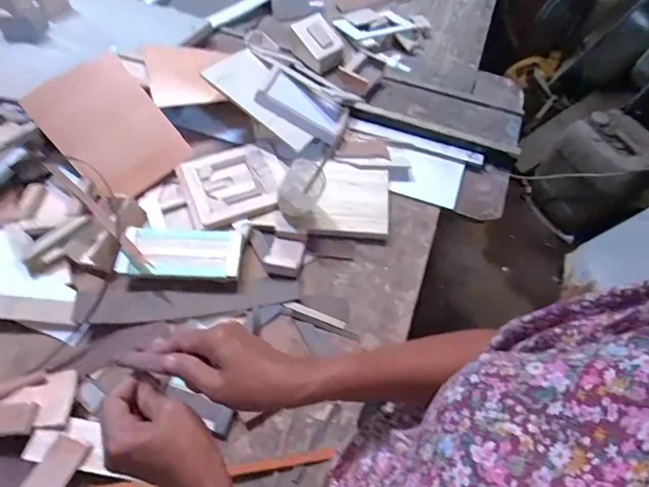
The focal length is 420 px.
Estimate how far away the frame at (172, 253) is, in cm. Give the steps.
Endpoints: (119, 252), (241, 258)
Physical size ≈ 19.0 cm
Size in the image = √((241 - 119)² + (258 - 252)²) = 122 px
Depth = focal length × physical size / size in the image = 420 × 19.0 / 122 = 65.4 cm
